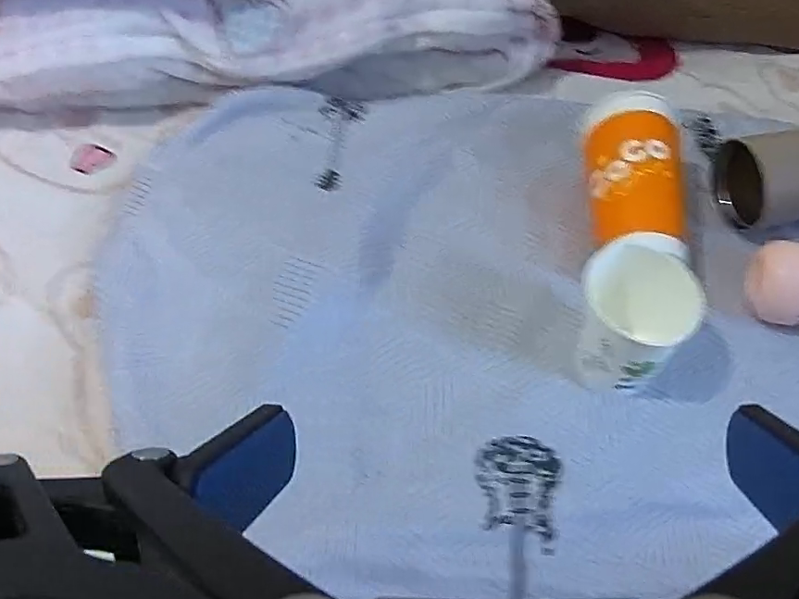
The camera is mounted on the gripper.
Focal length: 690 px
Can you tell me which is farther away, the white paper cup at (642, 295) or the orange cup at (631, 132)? orange cup
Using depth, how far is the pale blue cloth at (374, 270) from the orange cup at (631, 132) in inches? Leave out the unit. 8.1
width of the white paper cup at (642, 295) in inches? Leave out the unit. 2.6
